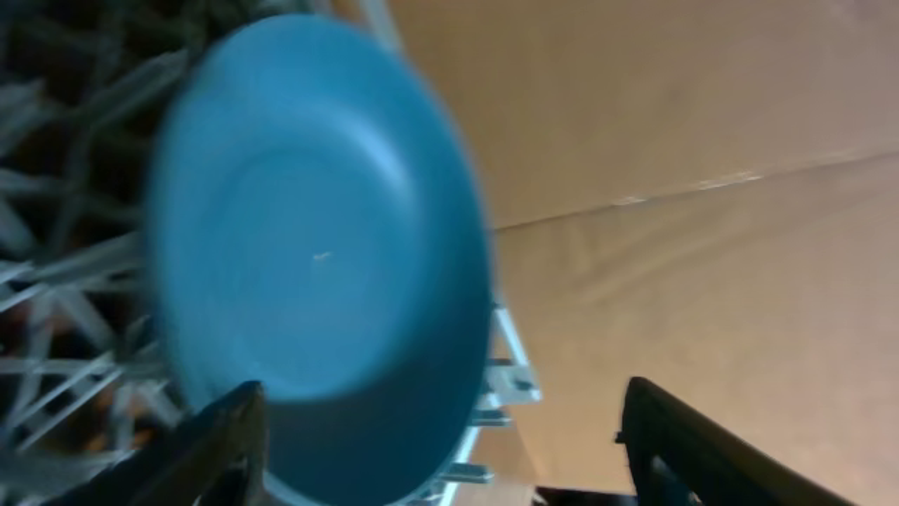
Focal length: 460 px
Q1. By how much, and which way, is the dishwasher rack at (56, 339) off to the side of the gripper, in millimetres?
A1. Should be 170 millimetres to the left.

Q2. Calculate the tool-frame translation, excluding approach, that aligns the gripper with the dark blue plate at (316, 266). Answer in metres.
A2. Move the gripper 0.066 metres to the left and 0.032 metres down.

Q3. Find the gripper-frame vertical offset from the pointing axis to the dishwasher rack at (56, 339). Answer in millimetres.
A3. Shift 46 millimetres down.

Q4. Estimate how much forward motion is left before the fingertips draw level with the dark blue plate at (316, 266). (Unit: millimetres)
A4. Estimated 134 millimetres.

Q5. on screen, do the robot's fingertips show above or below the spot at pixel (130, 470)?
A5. In the picture, the robot's fingertips are above the spot at pixel (130, 470).

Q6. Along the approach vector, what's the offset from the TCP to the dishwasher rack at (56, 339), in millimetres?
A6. That'd be 91 millimetres.

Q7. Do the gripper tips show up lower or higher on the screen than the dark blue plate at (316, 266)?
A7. The gripper tips are lower in the camera image.

